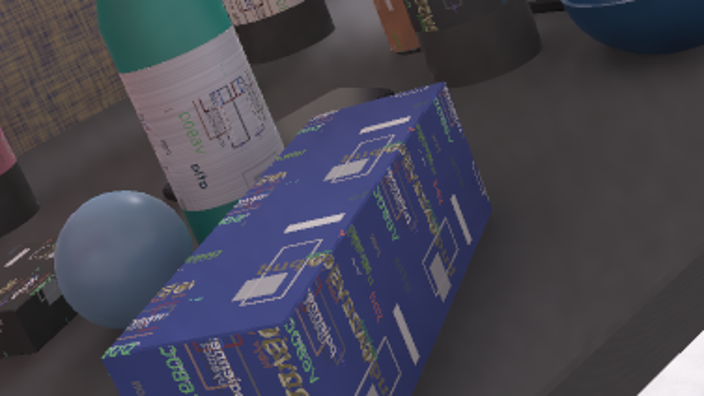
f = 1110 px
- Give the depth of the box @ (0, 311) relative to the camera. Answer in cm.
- 56.1 centimetres
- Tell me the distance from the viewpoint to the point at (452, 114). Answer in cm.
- 49.0 centimetres
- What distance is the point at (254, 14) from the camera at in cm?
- 99.4 centimetres
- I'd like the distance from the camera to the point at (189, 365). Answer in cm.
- 34.0 centimetres
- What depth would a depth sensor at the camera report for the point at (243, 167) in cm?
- 53.2 centimetres
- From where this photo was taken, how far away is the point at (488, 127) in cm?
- 61.9 centimetres
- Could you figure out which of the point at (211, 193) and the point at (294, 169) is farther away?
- The point at (211, 193)
